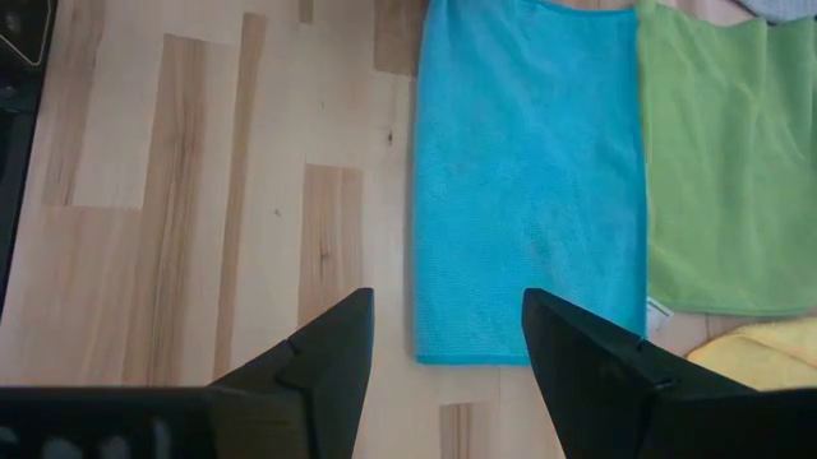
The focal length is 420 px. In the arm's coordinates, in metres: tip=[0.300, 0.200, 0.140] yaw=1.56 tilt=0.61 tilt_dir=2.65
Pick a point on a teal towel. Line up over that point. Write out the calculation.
Teal towel: at (524, 179)
Spot straight below the gripper: (350, 304)
Error right in the picture: about 0.127 m
Error up in the picture: about 0.091 m
Picture right, in the arm's axes = (cos(yaw), sin(yaw)) = (cos(1.56), sin(1.56)) = (0.011, 1.000)
Picture up, in the arm's axes = (-sin(yaw), cos(yaw)) = (-1.000, 0.011)
Move = error right * picture right + error up * picture up = 0.127 * (0.011, 1.000) + 0.091 * (-1.000, 0.011) = (-0.090, 0.128) m
Target = tip + move = (0.300, 0.200) + (-0.090, 0.128) = (0.210, 0.328) m
Length of the move = sqrt((-0.090)^2 + 0.128^2) = 0.156 m
Lined up to begin with (within 0.02 m)? 0.156 >= 0.02, so no
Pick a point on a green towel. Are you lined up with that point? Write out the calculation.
Green towel: at (728, 152)
Spot straight below the gripper: (350, 304)
Error right in the picture: about 0.355 m
Error up in the picture: about 0.140 m
Picture right, in the arm's axes = (cos(yaw), sin(yaw)) = (cos(1.56), sin(1.56)) = (0.011, 1.000)
Picture up, in the arm's axes = (-sin(yaw), cos(yaw)) = (-1.000, 0.011)
Move = error right * picture right + error up * picture up = 0.355 * (0.011, 1.000) + 0.140 * (-1.000, 0.011) = (-0.136, 0.357) m
Target = tip + move = (0.300, 0.200) + (-0.136, 0.357) = (0.164, 0.557) m
Length of the move = sqrt((-0.136)^2 + 0.357^2) = 0.382 m
Lined up (within 0.02 m)? 0.382 >= 0.02, so no
